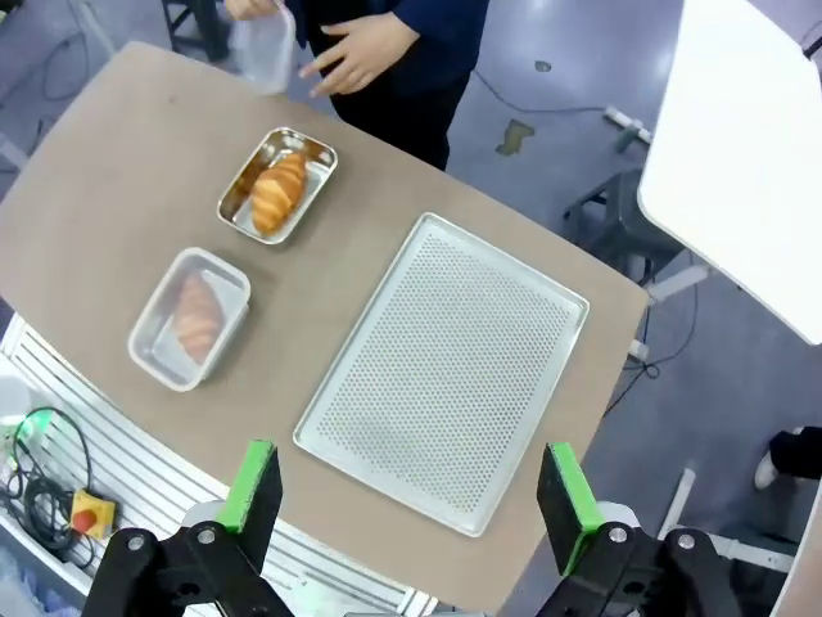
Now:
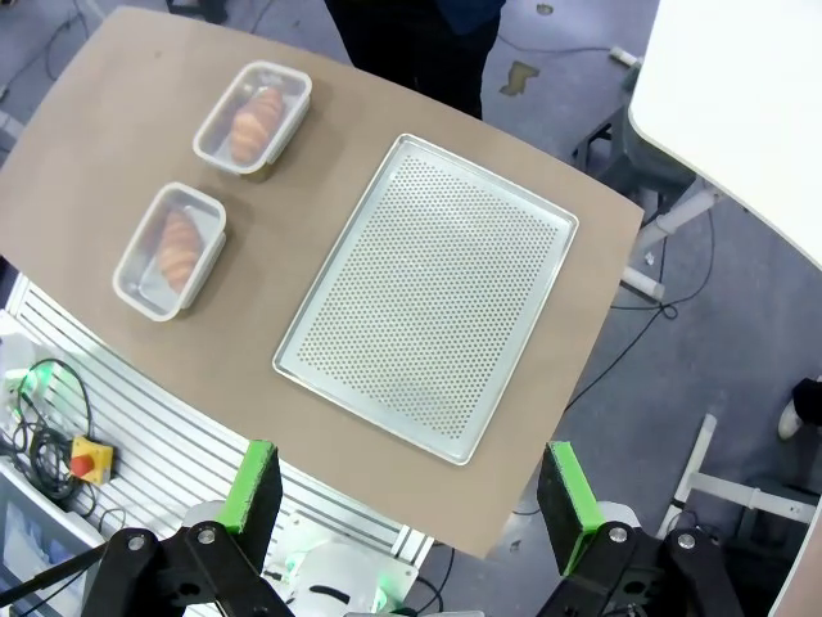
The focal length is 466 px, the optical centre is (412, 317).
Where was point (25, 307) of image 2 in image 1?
[20, 349]
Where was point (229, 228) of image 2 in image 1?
[251, 298]
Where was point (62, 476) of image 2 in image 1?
[58, 526]
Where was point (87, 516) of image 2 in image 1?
[85, 567]
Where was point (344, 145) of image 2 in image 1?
[367, 220]
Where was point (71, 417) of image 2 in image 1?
[69, 467]
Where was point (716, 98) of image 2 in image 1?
[716, 178]
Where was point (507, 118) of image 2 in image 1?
[503, 179]
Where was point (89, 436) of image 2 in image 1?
[88, 489]
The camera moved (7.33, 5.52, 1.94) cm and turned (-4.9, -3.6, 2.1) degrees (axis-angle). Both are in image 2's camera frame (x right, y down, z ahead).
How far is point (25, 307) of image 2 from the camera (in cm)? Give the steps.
Match in image 1: (20, 349)
Lens distortion: too large to triangulate
Depth: about 78.3 cm
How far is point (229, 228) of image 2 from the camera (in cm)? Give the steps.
Match in image 1: (251, 298)
Lens distortion: too large to triangulate
Depth: about 67.0 cm
